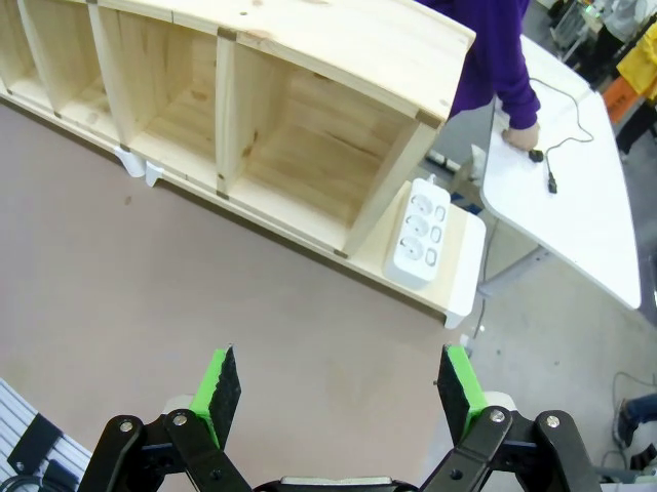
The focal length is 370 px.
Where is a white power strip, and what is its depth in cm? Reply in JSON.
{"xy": [412, 265], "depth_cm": 51.3}
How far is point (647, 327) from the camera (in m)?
2.037
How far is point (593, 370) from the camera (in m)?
1.719
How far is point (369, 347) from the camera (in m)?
0.539
